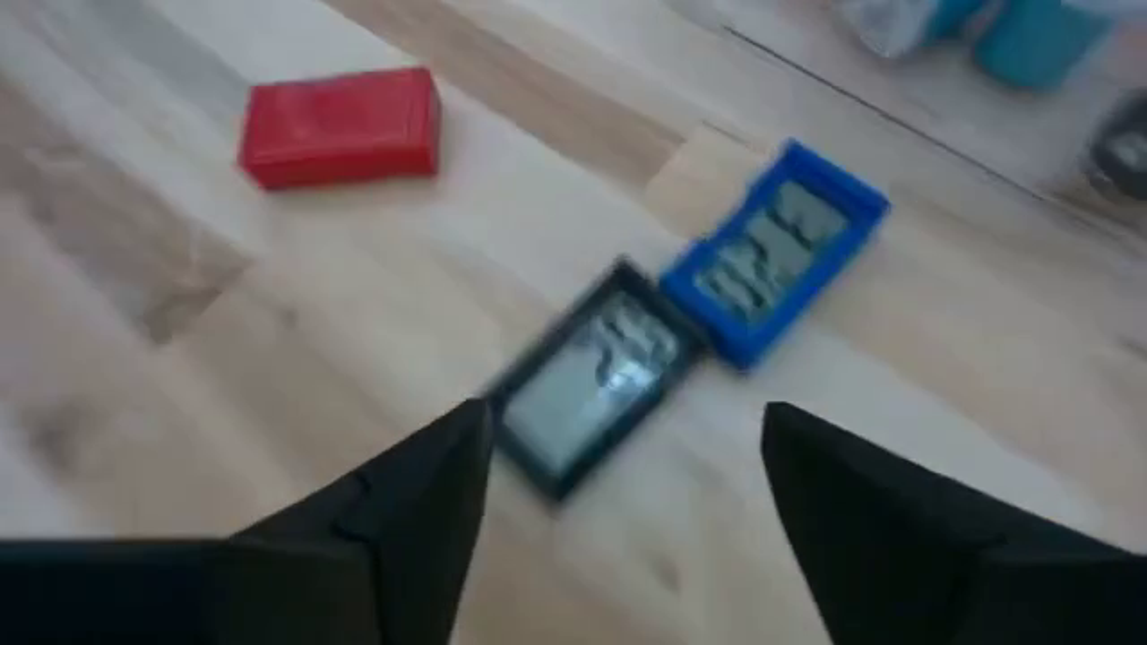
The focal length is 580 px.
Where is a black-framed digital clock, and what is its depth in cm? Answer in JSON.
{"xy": [586, 382], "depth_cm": 15.8}
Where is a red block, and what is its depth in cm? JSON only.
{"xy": [344, 128], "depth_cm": 19.3}
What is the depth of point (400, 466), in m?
0.076
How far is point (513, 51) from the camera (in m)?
0.220
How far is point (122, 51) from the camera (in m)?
0.240
